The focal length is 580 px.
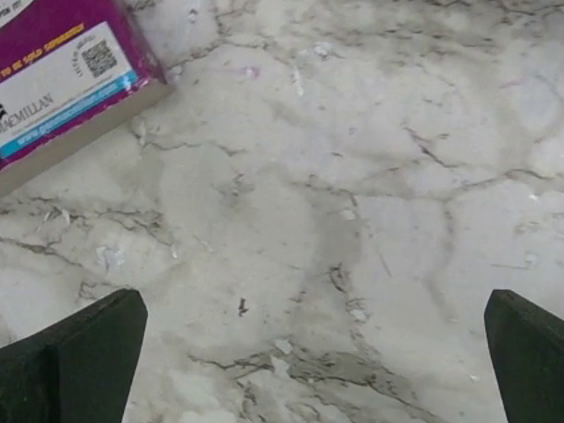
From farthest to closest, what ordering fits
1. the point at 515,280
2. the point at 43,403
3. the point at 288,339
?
the point at 288,339
the point at 515,280
the point at 43,403

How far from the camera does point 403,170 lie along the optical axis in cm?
25.3

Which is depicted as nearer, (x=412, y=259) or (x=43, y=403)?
(x=43, y=403)

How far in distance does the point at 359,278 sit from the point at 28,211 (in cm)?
16.1

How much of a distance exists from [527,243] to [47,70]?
0.715ft

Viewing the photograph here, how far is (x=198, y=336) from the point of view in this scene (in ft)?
0.901

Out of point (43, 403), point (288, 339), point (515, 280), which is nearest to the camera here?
point (43, 403)

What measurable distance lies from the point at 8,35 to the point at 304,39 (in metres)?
0.124

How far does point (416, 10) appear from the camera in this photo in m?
0.248

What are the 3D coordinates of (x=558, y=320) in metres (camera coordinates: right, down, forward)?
(0.055, 0.022, 0.110)

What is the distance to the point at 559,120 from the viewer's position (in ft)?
0.785

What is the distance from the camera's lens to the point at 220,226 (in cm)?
27.0

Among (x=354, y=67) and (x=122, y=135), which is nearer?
(x=354, y=67)

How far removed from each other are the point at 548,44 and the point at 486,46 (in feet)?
0.087

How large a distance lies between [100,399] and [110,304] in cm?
2.0

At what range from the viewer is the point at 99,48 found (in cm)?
25.0

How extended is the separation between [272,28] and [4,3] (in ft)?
0.367

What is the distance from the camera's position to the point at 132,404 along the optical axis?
283 millimetres

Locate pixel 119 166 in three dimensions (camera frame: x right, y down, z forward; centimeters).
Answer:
(-7.5, -2.1, 27.7)

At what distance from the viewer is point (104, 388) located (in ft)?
0.408

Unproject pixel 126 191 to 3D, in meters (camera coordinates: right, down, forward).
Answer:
(-0.072, -0.009, 0.278)

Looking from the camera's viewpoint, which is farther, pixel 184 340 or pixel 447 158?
pixel 184 340

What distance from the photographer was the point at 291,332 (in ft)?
0.873
